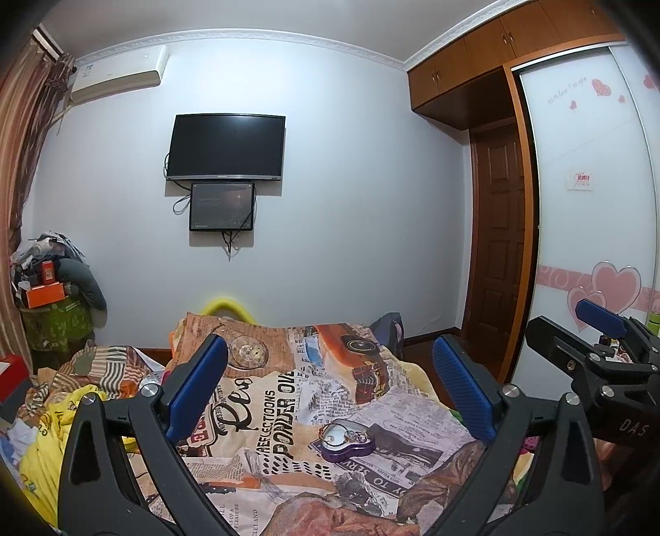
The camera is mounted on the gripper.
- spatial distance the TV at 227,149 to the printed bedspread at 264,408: 56.0 in.
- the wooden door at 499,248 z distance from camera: 70.8 in.
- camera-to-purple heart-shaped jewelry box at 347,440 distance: 15.4 in.
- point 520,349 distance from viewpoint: 41.3 in.
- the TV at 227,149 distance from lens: 52.7 in.
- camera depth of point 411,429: 16.9 in.
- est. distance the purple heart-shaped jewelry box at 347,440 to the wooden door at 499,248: 80.2 in.
